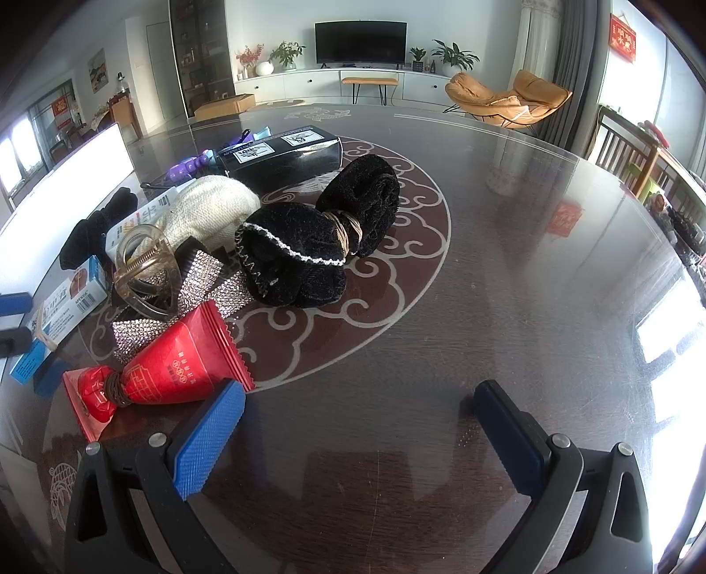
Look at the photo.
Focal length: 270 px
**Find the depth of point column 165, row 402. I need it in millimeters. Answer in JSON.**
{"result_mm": 98}

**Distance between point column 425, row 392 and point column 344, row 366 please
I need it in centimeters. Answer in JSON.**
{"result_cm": 4.0}

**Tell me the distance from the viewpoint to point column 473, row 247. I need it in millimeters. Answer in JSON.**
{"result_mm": 177}

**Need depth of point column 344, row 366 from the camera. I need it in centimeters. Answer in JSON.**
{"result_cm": 12.7}

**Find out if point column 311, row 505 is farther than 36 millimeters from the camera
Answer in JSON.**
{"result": true}

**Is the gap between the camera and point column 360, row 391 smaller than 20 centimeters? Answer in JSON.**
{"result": true}

